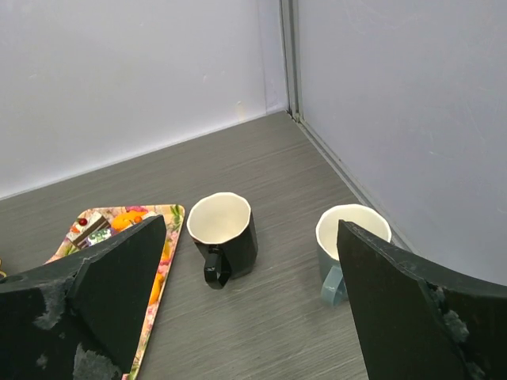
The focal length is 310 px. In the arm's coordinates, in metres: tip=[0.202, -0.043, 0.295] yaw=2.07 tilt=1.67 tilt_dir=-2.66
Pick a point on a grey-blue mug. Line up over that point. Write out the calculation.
Grey-blue mug: pixel (327, 264)
Where the gripper would land: below the picture
Error right in the picture ≈ 0.049 m
Error up in the picture ≈ 0.096 m
Picture right, in the arm's axes = (cos(yaw), sin(yaw)) = (cos(2.07), sin(2.07)) = (-0.479, 0.878)
Picture up, in the arm's axes = (-sin(yaw), cos(yaw)) = (-0.878, -0.479)
Move = error right × picture right + error up × picture up = 0.049 × (-0.479, 0.878) + 0.096 × (-0.878, -0.479) = (-0.108, -0.003) m
Target = tip + move = (0.202, -0.043) + (-0.108, -0.003) = (0.094, -0.046) m
Length of the move = √((-0.108)² + (-0.003)²) = 0.108 m
Lined up already (within 0.02 m)? 0.108 ≥ 0.02, so no
